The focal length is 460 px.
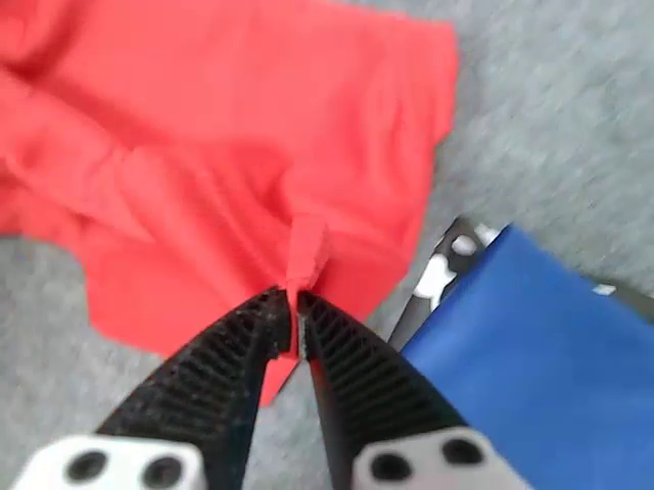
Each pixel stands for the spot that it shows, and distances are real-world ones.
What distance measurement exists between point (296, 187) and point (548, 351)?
15.0cm

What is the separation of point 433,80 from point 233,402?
191mm

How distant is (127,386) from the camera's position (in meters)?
0.258

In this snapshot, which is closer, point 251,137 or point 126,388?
point 251,137

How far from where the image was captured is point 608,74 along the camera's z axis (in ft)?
0.769

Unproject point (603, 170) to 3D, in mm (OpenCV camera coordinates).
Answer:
(150, -36, 247)

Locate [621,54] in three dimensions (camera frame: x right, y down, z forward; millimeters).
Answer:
(151, -93, 232)

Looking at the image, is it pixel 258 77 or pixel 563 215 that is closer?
pixel 258 77

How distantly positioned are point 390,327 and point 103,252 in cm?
15.8

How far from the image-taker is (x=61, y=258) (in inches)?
9.36

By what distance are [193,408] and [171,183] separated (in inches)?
5.83

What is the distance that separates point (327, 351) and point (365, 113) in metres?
0.153

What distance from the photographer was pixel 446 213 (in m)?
0.247

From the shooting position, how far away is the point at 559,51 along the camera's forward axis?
230mm

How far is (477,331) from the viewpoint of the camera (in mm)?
226

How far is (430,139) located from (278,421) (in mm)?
180

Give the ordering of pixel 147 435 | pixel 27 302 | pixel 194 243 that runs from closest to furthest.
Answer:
pixel 147 435 < pixel 194 243 < pixel 27 302

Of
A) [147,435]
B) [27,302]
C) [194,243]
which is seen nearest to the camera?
[147,435]

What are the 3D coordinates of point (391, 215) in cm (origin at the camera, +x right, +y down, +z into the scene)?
(3.6, -1.2, 23.7)

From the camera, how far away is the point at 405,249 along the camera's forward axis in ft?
0.791

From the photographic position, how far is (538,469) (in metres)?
0.249

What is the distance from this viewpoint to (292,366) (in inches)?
10.20

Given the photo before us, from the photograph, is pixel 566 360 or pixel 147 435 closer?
pixel 147 435
